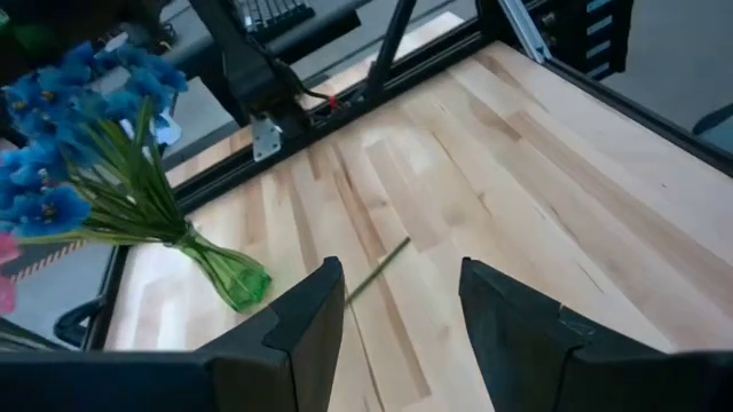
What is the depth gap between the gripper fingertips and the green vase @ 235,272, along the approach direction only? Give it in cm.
28.4 centimetres
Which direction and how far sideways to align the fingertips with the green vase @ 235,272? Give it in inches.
left: 6.6 inches
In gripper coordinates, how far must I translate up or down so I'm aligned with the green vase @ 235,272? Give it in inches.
down: 6.4 inches
